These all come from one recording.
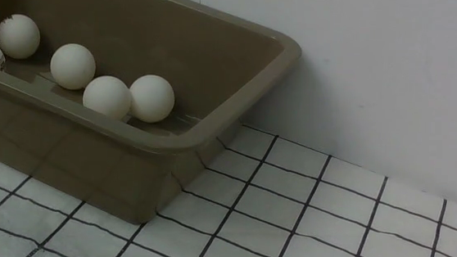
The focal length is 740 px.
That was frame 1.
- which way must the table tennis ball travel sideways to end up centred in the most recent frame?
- Right.
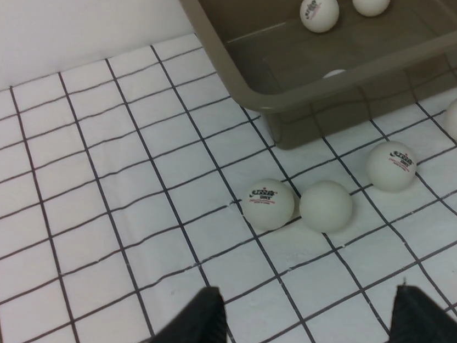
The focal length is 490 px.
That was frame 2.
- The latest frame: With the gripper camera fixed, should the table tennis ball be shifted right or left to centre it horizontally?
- Left.
